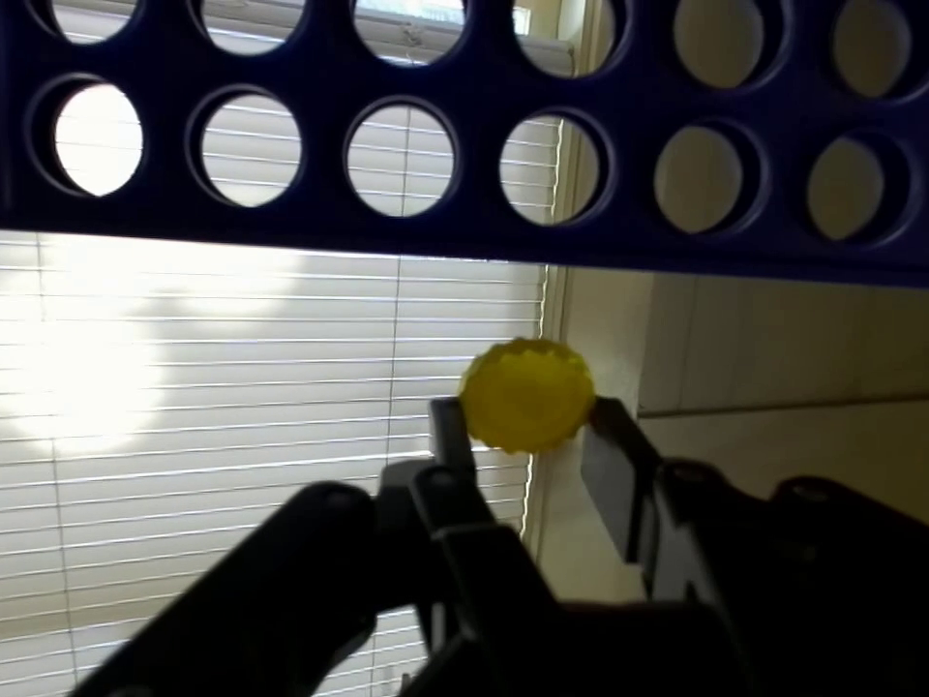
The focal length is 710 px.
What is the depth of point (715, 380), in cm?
87.6
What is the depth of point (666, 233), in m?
0.17
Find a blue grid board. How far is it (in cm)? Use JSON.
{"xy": [927, 129], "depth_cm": 15.9}
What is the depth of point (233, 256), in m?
0.65
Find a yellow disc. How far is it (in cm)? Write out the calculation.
Location: (527, 388)
Opposite edges: (512, 341), (542, 449)
Size in the image = √((542 − 512)² + (449 − 341)²) = 112 px
Real size ≈ 2.7 cm
Depth = focal length × real size ÷ size in the image = 710 × 2.7 ÷ 112 = 17.1 cm
